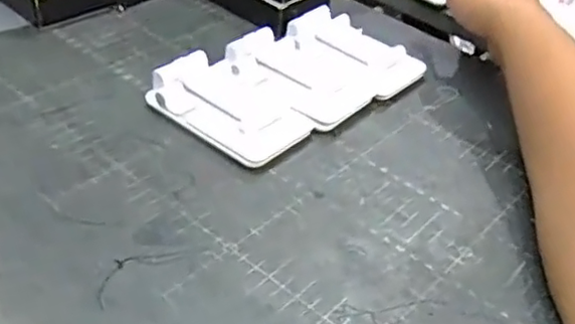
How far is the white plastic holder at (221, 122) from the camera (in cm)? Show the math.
Edge pixels: (157, 68), (285, 152)
Real size ≈ 10.7 cm
Apparent size = sqrt((285 - 157)^2 + (152 - 68)^2) = 153 px
Focal length ≈ 620 px
Distance from the camera = focal length * real size / apparent size = 620 * 10.7 / 153 = 43.4 cm
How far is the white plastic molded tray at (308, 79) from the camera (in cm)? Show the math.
Edge pixels: (237, 40), (353, 115)
Real size ≈ 10.5 cm
Apparent size = sqrt((353 - 237)^2 + (115 - 40)^2) = 138 px
Distance from the camera = focal length * real size / apparent size = 620 * 10.5 / 138 = 47.2 cm
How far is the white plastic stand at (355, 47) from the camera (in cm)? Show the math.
Edge pixels: (304, 13), (408, 87)
Real size ≈ 10.4 cm
Apparent size = sqrt((408 - 304)^2 + (87 - 13)^2) = 128 px
Distance from the camera = focal length * real size / apparent size = 620 * 10.4 / 128 = 50.4 cm
